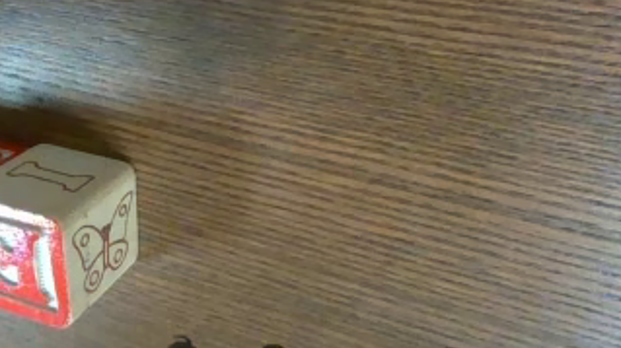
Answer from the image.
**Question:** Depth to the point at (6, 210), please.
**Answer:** 13.0 cm

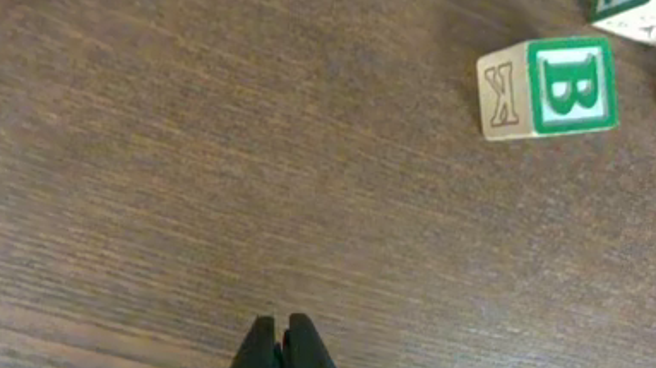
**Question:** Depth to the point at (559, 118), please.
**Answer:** 17.7 cm

